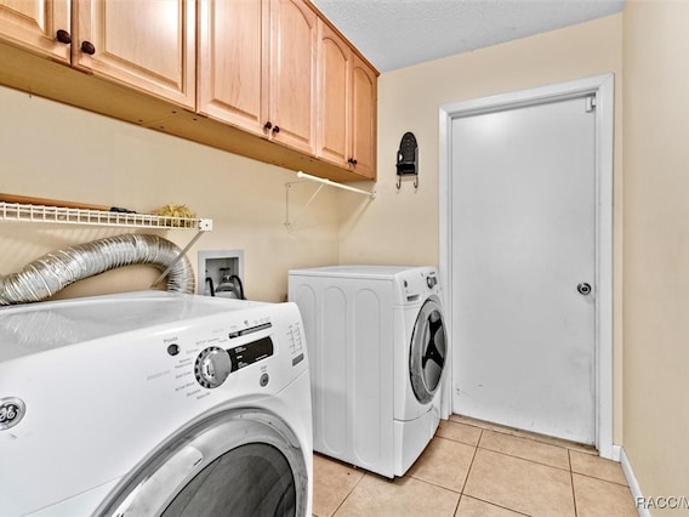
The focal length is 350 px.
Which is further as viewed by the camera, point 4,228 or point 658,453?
point 658,453

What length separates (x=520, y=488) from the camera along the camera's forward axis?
1.64 meters

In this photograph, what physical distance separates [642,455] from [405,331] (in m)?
1.12

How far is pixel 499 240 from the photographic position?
221cm

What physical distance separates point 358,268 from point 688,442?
1487 millimetres

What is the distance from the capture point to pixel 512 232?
2.17 metres

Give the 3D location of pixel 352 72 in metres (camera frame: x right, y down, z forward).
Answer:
(0.05, -1.13, 2.14)

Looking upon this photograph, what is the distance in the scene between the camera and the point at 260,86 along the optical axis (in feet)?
4.67

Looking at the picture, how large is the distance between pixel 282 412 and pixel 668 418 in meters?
1.32

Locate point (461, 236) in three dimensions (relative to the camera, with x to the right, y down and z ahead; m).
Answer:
(0.76, -0.15, 2.32)

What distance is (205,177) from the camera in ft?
5.29

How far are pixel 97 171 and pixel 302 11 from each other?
3.91 ft

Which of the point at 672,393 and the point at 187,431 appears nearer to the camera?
the point at 187,431

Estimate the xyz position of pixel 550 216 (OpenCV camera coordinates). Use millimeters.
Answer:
(1196, -244, 2073)

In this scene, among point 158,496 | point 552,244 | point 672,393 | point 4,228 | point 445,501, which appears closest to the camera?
point 158,496

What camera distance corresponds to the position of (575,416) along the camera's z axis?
2049 millimetres

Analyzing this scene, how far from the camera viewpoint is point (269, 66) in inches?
58.0

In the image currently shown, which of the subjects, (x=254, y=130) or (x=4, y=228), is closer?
(x=4, y=228)

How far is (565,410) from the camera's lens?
2.07 metres

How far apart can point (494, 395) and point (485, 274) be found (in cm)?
76

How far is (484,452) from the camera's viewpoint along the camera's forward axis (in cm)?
194

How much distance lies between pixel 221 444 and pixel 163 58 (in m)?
1.11

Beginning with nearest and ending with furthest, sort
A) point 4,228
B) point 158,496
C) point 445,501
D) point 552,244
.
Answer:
1. point 158,496
2. point 4,228
3. point 445,501
4. point 552,244
